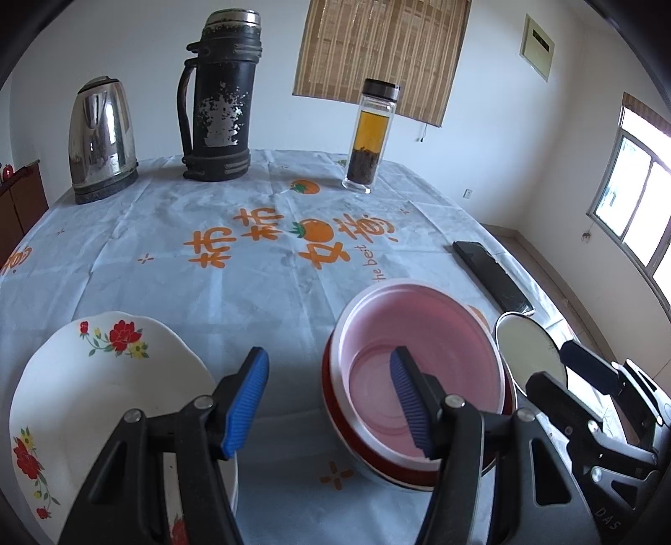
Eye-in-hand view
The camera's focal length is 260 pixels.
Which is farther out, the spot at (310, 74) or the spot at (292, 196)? spot at (310, 74)
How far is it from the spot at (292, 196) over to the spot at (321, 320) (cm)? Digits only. 25.0
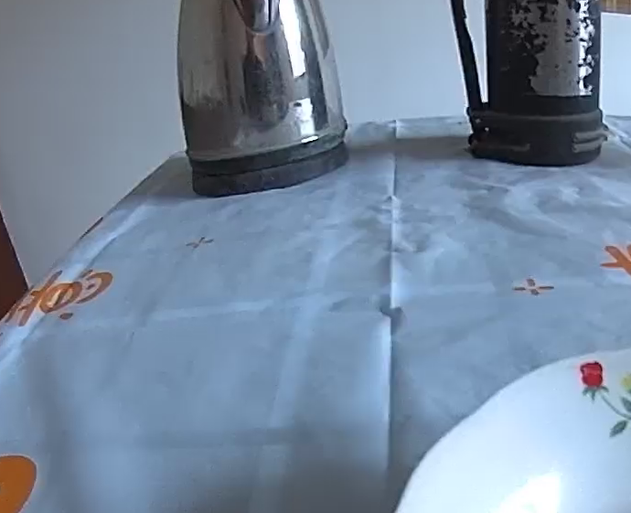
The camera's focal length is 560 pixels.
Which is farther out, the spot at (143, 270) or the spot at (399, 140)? spot at (399, 140)
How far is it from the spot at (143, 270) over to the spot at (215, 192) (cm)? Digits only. 14.4
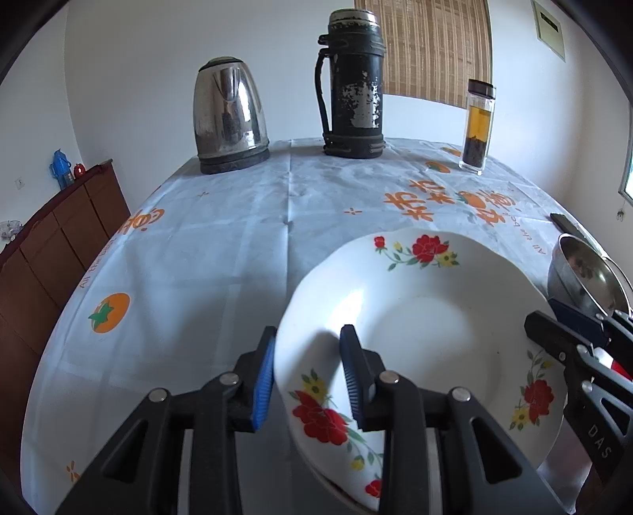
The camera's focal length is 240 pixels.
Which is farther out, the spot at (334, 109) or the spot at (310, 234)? spot at (334, 109)
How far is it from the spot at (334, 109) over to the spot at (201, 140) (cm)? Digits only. 27.4
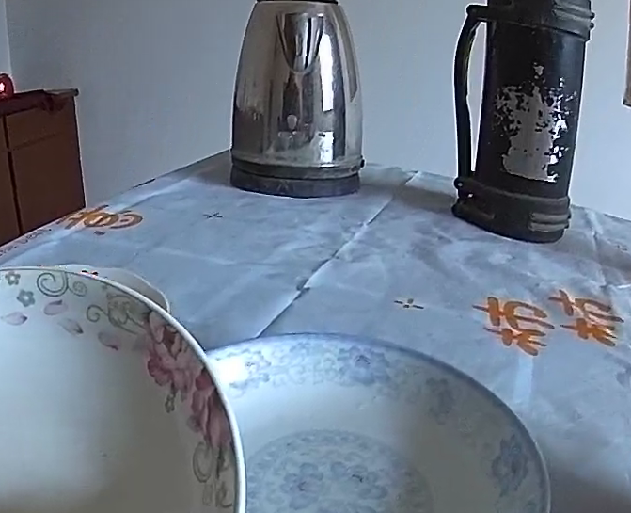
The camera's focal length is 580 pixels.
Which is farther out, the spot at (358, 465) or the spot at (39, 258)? spot at (39, 258)
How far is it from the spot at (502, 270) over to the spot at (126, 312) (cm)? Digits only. 39.7
